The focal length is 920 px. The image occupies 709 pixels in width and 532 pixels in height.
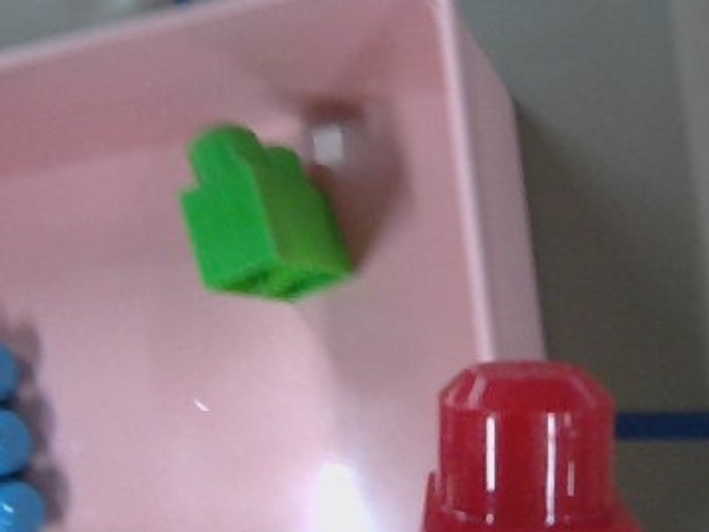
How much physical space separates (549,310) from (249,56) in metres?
0.146

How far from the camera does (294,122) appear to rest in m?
0.396

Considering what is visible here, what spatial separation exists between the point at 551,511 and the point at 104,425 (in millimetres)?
335

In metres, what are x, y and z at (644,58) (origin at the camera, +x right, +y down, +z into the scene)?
(0.110, -0.079, 0.343)

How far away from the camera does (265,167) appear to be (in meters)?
0.345

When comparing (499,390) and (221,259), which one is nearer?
(499,390)

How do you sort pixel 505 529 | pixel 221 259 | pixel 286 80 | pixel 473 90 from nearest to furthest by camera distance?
1. pixel 505 529
2. pixel 473 90
3. pixel 221 259
4. pixel 286 80

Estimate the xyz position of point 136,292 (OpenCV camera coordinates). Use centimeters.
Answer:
(-9.7, 1.2, 42.7)

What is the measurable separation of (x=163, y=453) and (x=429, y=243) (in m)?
0.153

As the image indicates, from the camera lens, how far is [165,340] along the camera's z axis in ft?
1.373

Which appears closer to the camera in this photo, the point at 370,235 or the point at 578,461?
the point at 578,461

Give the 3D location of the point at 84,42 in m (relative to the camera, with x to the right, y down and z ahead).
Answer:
(-0.088, -0.073, 0.315)

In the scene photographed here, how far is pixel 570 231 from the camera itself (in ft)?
1.150

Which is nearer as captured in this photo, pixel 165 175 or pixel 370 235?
pixel 370 235

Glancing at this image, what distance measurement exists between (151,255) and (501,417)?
31.6cm

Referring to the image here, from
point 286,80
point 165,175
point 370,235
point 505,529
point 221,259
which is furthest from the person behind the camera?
point 165,175

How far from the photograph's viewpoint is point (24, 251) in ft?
1.489

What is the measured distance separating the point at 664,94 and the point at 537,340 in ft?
0.345

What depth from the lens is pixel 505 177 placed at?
314mm

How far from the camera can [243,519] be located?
39.7 cm

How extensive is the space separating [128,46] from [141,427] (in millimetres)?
179

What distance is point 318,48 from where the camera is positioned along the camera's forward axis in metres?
0.325

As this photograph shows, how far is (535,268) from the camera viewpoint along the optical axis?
0.354 metres
